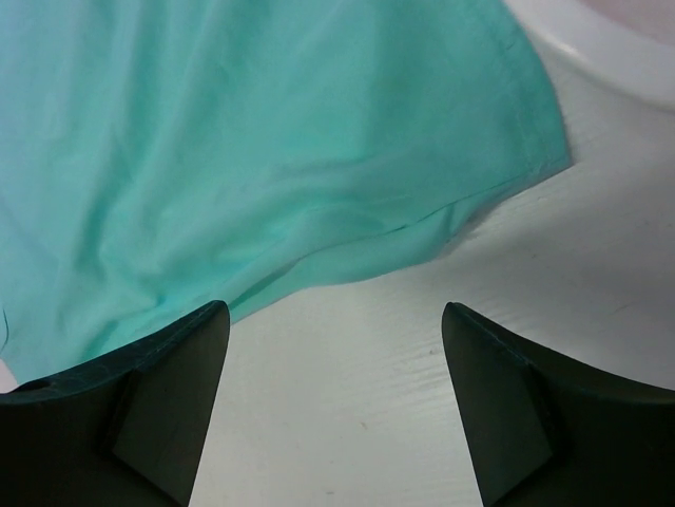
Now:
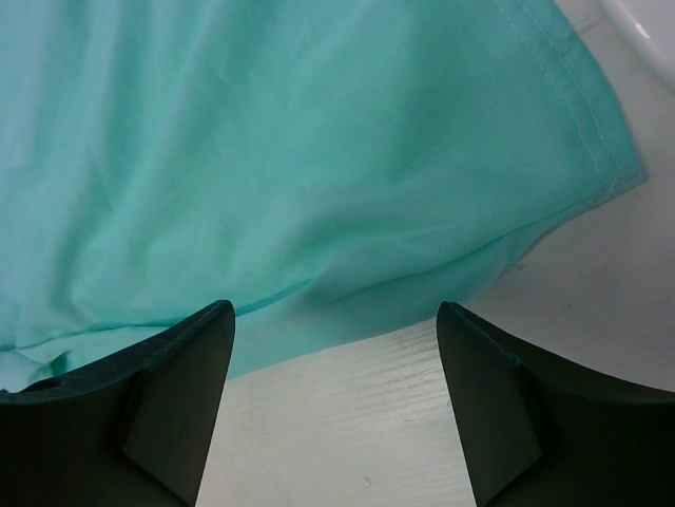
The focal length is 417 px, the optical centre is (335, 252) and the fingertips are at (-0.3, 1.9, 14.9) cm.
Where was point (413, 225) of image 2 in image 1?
[378, 197]
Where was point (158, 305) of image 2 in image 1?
[162, 262]
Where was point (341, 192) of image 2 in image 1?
[316, 167]
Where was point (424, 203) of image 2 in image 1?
[385, 178]
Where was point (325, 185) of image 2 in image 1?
[305, 161]
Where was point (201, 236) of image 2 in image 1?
[204, 202]
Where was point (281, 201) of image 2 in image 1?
[268, 173]
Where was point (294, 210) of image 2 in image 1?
[278, 181]
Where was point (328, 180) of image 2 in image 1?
[307, 156]
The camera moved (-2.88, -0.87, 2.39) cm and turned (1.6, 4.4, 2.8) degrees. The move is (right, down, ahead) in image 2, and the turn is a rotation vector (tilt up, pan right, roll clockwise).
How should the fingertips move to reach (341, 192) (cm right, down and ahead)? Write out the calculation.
Same point in image 1: (316, 167)
Lens distortion: small
Without the rotation = (316, 167) rotated by (-1.6, -4.4, -2.8) degrees = (280, 180)
Shift in x = 280 − 341 = -61 px
Pixels from centre = 280 − 335 = -55 px
Depth = (focal length × move right − pixels from centre × move ahead) / shift = (417 × (-2.88) − (-55) × 2.39) / (-61) = (-1200.96 − (-131.45)) / (-61) = -1069.51 / (-61) = 17.5 cm
Right of the camera = (x − centre x) × depth / focal length = (341 − 335) × 17.5 / 417 = 0.3 cm
Down from the camera = (y − centre y) × depth / focal length = (192 − 252) × 17.5 / 417 = -2.5 cm
From the fingertips = (right, down, depth) − fingertips = (0.3, -2.5, 17.5) − (-0.3, 1.9, 14.9) = (0.6, -4.4, 2.6) cm
Between the fingers? no
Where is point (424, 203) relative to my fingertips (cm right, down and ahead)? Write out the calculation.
Same point in image 1: (385, 178)
Lens distortion: small
Without the rotation = (385, 178) rotated by (-1.6, -4.4, -2.8) degrees = (349, 189)
Shift in x = 349 − 424 = -75 px
Pixels from centre = 349 − 335 = 14 px
Depth = (focal length × move right − pixels from centre × move ahead) / shift = (417 × (-2.88) − 14 × 2.39) / (-75) = (-1200.96 − 33.46) / (-75) = -1234.42 / (-75) = 16.5 cm
Right of the camera = (x − centre x) × depth / focal length = (424 − 335) × 16.5 / 417 = 3.5 cm
Down from the camera = (y − centre y) × depth / focal length = (203 − 252) × 16.5 / 417 = -1.9 cm
From the fingertips = (right, down, depth) − fingertips = (3.5, -1.9, 16.5) − (-0.3, 1.9, 14.9) = (3.8, -3.8, 1.6) cm
Between the fingers? no
